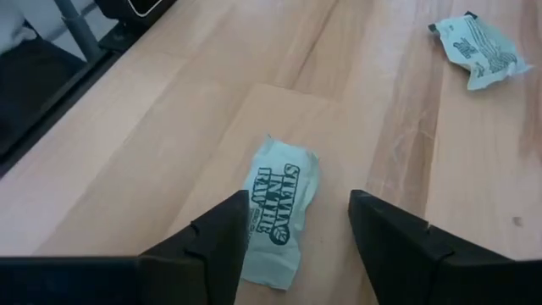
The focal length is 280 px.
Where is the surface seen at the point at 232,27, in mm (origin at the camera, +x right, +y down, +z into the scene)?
(-26, -82, 176)

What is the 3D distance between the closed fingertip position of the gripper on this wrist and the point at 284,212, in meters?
0.007

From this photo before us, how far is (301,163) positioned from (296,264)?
0.040 metres

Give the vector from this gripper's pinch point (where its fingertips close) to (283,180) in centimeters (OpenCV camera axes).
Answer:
(-0.6, -0.7, 0.4)

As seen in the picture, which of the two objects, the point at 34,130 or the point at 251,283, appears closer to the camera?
the point at 251,283

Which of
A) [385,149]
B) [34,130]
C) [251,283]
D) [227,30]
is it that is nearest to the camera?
[251,283]

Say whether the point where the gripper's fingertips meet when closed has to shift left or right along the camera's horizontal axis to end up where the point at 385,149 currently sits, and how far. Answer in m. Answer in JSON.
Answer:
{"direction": "right", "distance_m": 0.040}

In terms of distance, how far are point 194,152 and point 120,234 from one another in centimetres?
4.5

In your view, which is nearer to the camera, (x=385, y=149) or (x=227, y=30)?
(x=385, y=149)

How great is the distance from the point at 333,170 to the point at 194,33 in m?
0.128

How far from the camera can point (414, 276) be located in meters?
0.066

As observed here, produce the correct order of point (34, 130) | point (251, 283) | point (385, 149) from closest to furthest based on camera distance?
point (251, 283) → point (385, 149) → point (34, 130)

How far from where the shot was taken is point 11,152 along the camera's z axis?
0.137 meters

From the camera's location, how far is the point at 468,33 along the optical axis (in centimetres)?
14.9

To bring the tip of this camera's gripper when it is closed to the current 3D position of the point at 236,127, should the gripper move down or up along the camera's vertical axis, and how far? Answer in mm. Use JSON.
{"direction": "up", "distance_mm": 32}

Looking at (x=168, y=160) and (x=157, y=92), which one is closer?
(x=168, y=160)

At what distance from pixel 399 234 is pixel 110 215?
111mm

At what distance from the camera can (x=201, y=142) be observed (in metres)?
0.131

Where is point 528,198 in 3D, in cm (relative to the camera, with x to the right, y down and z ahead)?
(10.1, 1.8, 10.7)

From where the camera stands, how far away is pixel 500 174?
113mm

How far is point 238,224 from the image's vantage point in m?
0.085

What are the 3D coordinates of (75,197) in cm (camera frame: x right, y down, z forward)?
(-8.8, 1.9, 12.1)

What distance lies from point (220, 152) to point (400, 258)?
0.281 ft

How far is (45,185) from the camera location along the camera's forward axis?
0.412ft

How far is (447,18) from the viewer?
6.55 inches

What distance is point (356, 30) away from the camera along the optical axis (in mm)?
166

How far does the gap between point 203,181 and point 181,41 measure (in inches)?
3.99
